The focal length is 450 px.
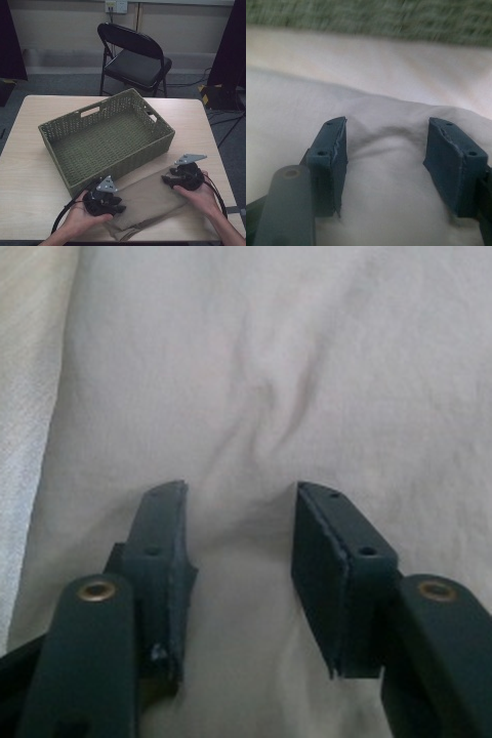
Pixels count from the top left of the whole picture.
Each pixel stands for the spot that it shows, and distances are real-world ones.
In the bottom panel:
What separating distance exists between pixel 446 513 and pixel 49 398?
11.4 centimetres

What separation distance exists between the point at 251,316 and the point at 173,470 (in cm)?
6.1

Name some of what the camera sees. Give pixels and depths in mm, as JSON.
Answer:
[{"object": "cloth", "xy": [298, 377], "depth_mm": 133}]

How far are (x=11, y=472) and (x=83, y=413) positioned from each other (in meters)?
0.029

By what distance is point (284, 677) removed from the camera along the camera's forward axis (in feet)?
0.298

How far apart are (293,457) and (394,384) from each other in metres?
0.048

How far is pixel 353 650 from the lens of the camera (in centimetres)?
7.7

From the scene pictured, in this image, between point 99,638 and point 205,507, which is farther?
point 205,507

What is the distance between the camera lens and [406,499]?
0.126m

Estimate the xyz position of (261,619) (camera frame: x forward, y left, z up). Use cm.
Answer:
(9.5, -0.3, -2.7)

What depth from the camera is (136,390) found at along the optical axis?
0.369 feet

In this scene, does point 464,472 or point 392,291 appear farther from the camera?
point 392,291

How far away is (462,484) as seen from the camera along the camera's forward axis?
0.430 feet

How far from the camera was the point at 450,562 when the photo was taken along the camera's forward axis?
11.7 centimetres

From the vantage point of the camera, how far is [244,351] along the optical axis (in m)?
0.131

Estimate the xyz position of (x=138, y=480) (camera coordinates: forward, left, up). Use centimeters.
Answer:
(10.1, 2.5, 0.3)

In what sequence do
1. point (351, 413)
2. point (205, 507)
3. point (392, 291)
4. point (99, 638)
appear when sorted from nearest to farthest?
point (99, 638) → point (205, 507) → point (351, 413) → point (392, 291)

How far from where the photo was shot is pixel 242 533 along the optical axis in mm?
103
